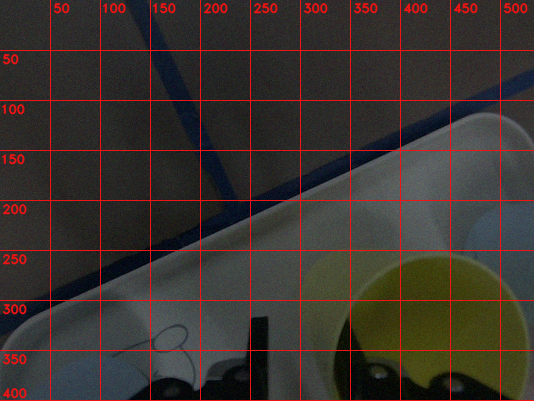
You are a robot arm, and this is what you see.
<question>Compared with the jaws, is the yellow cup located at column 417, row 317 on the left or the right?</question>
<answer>Right.</answer>
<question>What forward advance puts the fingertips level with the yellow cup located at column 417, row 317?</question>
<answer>1.5 inches.</answer>
